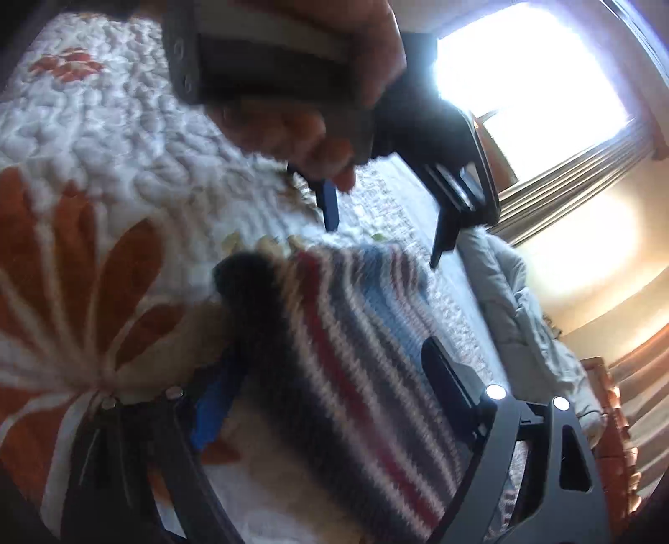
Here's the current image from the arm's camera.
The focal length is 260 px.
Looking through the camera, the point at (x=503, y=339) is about 632mm away.
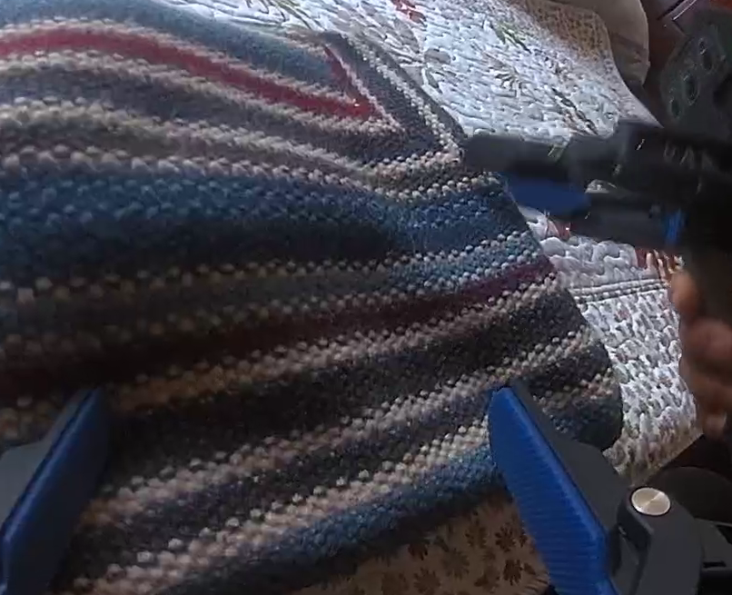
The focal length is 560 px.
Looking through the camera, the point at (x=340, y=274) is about 163mm away.
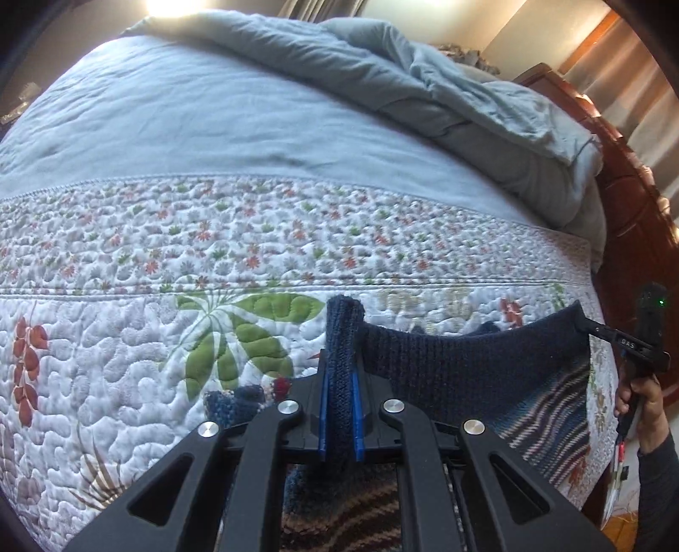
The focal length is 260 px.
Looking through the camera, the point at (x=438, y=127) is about 484mm away.
